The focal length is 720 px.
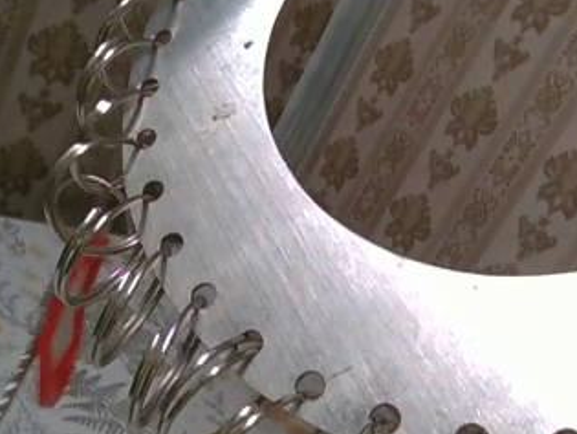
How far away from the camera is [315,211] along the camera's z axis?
109mm

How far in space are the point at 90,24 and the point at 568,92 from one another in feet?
1.604

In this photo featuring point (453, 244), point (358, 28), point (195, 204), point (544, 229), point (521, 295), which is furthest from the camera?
point (358, 28)

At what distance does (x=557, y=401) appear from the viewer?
8.6 cm

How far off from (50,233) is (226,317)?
0.674 metres

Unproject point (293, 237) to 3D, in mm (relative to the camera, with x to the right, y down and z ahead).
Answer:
(1, 3, 109)

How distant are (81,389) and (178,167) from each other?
47.0 centimetres

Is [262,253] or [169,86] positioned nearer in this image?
[262,253]

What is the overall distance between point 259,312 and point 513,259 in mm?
645

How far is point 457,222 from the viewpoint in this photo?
76.6 cm

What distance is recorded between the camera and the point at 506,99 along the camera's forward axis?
745 millimetres

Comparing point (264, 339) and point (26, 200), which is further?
point (26, 200)

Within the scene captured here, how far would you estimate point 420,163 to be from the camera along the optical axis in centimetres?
81.7

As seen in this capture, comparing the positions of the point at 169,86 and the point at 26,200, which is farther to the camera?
the point at 26,200

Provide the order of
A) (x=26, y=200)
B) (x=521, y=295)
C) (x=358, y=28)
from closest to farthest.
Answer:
(x=521, y=295) → (x=26, y=200) → (x=358, y=28)

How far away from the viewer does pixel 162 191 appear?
0.397ft

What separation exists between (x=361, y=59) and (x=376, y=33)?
0.036 m

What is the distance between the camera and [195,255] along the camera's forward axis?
0.370ft

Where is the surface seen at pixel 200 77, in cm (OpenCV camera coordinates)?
(-1.6, -2.5, 13.0)

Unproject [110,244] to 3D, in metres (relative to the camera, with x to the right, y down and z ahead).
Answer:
(-0.030, 0.005, 0.121)

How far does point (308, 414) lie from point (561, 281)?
0.125 feet

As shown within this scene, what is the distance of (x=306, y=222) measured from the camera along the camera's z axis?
10.9cm

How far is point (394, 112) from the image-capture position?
86.0 centimetres
